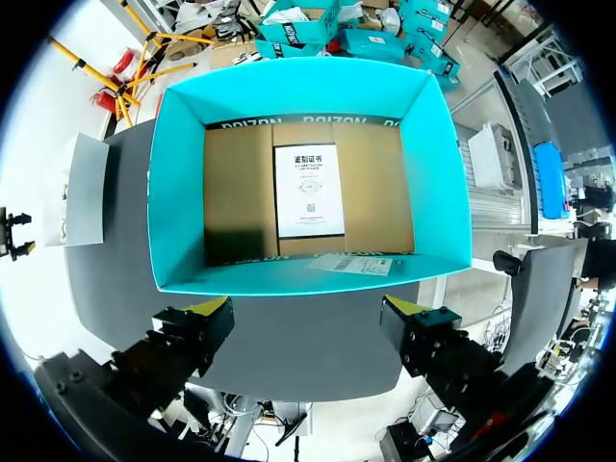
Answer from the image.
Which one is deeper in the image, the white printed sheet at pixel 308,192 or the loose slip at pixel 351,263?
the white printed sheet

Please tell me the depth of the spot at 325,351 as seen from the camera. I need it in mm.
353 mm

At what distance from the camera does the spot at 210,130 appear in mm?
337 mm

How far away does the spot at 253,127 sit from the point where this was shot in mm?
340 mm

How far does the camera sit from the spot at 280,186 in mm?
347 mm

